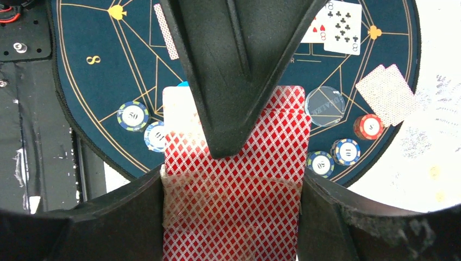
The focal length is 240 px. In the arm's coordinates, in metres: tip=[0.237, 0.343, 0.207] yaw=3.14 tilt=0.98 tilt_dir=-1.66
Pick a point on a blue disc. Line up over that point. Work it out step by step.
Blue disc: at (154, 133)
Where the gripper would land: (231, 162)
Error right in the picture: about -0.081 m
Error up in the picture: about 0.033 m
Picture right, in the arm's axes = (cos(yaw), sin(yaw)) = (cos(3.14), sin(3.14)) = (-1.000, 0.002)
Picture up, in the arm's axes = (-sin(yaw), cos(yaw)) = (-0.002, -1.000)
Move = error right * picture right + error up * picture up = -0.081 * (-1.000, 0.002) + 0.033 * (-0.002, -1.000) = (0.081, -0.033) m
New position = tip + move = (0.237, 0.343) + (0.081, -0.033) = (0.318, 0.310) m
Distance to move = sqrt(0.081^2 + (-0.033)^2) = 0.087 m
Already lined up (within 0.02 m)? 0.087 >= 0.02, so no
